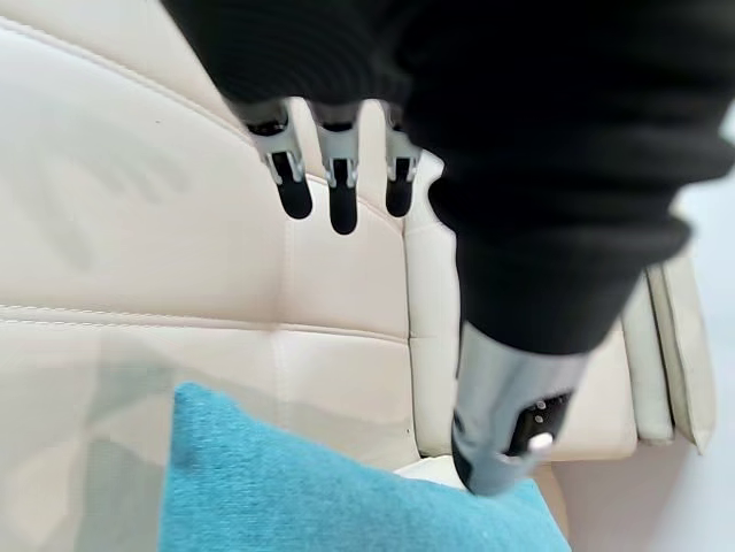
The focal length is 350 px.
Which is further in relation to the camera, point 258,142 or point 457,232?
point 258,142

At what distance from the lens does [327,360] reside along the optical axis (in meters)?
0.415

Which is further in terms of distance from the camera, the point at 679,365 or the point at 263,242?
the point at 679,365

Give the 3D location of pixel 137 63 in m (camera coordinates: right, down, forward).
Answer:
(-0.189, -0.174, 0.275)

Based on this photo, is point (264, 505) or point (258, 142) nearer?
point (258, 142)

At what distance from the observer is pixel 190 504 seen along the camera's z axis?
161mm

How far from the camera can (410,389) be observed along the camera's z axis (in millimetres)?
581

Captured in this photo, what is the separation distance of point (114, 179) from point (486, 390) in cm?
29.1

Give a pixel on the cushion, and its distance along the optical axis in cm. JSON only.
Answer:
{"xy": [323, 496], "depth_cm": 17.6}

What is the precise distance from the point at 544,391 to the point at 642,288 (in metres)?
0.689

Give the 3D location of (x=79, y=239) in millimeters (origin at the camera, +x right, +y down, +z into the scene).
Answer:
(-193, -29, 227)

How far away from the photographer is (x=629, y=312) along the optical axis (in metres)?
0.613

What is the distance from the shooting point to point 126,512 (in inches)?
8.75

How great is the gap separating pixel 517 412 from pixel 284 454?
145 mm

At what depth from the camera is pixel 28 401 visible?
0.194 m

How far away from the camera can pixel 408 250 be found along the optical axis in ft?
2.104

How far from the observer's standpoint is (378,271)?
54.2 cm

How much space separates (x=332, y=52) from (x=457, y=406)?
0.078m
